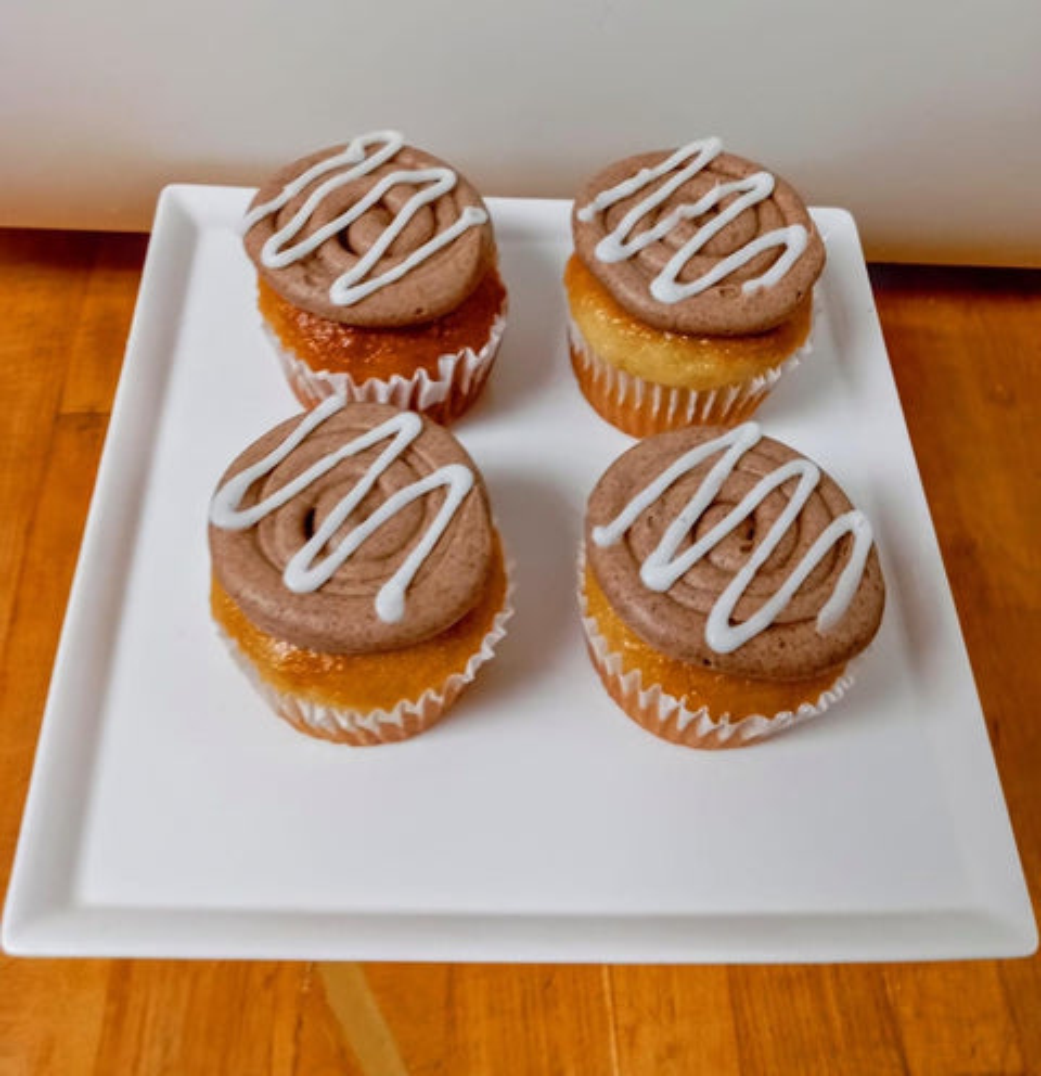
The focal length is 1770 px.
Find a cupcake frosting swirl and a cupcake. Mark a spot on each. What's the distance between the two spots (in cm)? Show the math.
Cupcake frosting swirl: pixel (734, 554), depth ~ 39.0 cm
Cupcake: pixel (356, 571), depth ~ 37.9 cm
Offset across the image ~ 8.2 cm
Depth offset = 39.0 - 37.9 = 1.1 cm
Total distance = sqrt(offset across the image**2 + depth offset**2) = sqrt(8.2**2 + 1.1**2) = 8.3 cm
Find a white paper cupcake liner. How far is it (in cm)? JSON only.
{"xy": [376, 719], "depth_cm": 38.8}
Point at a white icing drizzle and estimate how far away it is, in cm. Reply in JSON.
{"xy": [721, 530], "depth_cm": 39.1}
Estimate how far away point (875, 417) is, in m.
0.466
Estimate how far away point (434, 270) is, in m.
0.422
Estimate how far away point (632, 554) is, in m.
0.391
